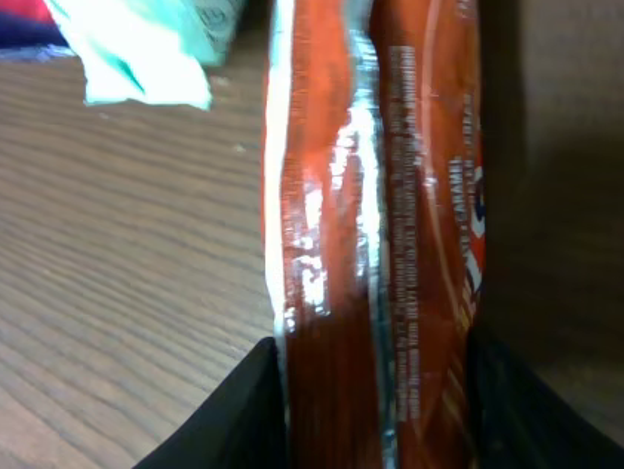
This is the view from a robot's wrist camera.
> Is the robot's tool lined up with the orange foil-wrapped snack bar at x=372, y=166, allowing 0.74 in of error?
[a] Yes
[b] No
b
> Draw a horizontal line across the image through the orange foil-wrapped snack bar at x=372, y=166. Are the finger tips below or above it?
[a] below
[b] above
a
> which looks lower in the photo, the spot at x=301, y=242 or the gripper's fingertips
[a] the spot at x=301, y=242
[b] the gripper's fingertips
b
